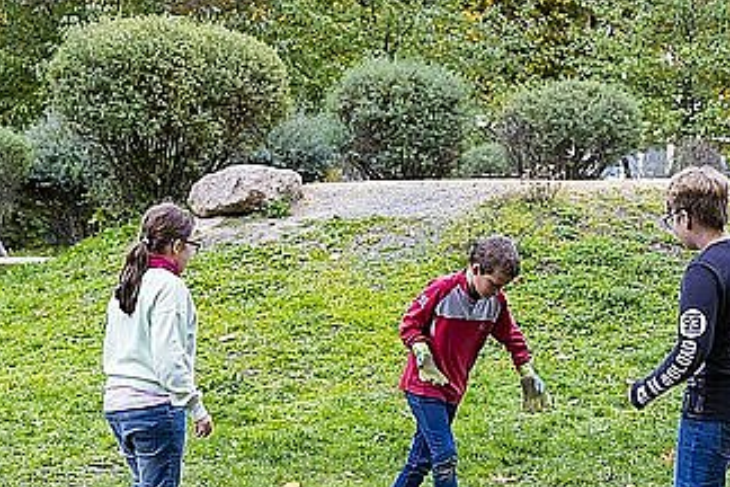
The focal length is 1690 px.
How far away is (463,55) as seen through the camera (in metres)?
22.5

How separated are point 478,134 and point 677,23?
4142 millimetres

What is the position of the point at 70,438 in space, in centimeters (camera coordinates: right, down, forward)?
(-185, 123, 1077)

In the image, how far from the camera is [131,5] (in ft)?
79.4

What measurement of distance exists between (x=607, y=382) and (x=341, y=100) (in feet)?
23.1

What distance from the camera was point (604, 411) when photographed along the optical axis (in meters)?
11.0

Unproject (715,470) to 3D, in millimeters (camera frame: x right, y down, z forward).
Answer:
(1219, 788, 5828)

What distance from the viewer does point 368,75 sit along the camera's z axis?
17.9 m

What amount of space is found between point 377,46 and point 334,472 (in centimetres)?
1321

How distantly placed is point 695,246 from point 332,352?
23.1 feet

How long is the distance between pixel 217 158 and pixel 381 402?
21.8ft

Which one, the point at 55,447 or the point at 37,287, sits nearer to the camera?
the point at 55,447

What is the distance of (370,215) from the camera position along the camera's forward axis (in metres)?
15.8

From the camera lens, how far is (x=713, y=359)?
5792 millimetres

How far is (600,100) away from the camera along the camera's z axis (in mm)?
17893

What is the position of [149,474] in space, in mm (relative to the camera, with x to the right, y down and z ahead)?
(-805, 865, 6372)

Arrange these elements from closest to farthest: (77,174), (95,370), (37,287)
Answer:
(95,370) → (37,287) → (77,174)

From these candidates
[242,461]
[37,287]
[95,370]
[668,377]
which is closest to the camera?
[668,377]

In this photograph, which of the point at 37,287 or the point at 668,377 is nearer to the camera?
the point at 668,377

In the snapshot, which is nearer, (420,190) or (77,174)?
(420,190)

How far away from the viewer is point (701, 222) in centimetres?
589

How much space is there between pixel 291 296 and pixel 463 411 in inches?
141

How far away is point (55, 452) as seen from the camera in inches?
411
